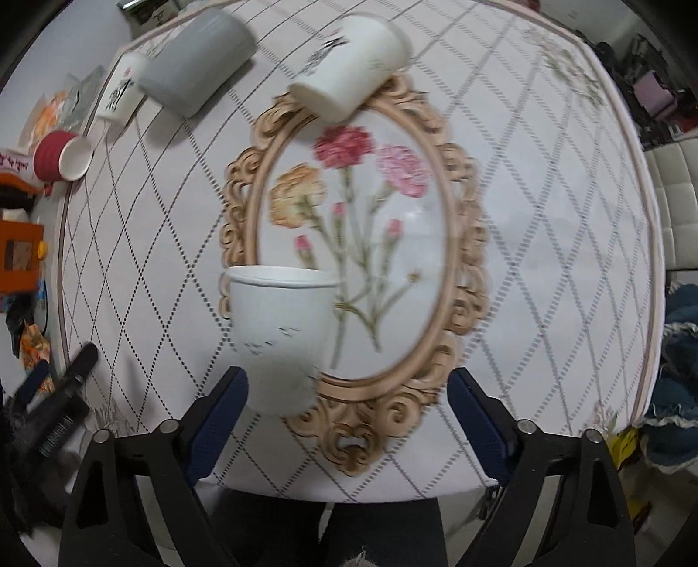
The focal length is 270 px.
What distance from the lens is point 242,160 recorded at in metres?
0.198

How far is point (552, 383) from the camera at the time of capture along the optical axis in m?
0.195

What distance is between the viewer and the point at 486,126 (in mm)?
187

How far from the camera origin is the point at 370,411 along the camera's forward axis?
0.202m

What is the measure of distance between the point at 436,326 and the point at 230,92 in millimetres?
295

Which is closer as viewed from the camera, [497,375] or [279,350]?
[279,350]

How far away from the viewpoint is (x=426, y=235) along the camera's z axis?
0.639ft

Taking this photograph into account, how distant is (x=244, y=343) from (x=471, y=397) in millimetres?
119

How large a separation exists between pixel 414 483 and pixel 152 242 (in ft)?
1.108

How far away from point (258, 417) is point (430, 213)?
0.220m

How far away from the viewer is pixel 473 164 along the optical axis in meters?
0.190

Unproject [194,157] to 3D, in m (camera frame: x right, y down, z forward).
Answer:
(-0.143, -0.130, 0.199)

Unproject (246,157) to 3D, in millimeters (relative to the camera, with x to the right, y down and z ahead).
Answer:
(-86, -119, 198)

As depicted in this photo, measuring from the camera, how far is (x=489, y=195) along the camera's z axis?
0.191 metres

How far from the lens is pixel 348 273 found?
0.650ft

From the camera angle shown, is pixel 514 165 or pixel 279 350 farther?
pixel 514 165

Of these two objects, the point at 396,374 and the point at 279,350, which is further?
the point at 396,374

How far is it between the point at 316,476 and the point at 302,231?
0.215 m

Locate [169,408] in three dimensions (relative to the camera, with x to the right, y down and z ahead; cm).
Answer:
(-17.8, 11.4, 21.1)

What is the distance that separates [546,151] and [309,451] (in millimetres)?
366

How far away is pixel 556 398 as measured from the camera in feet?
0.642
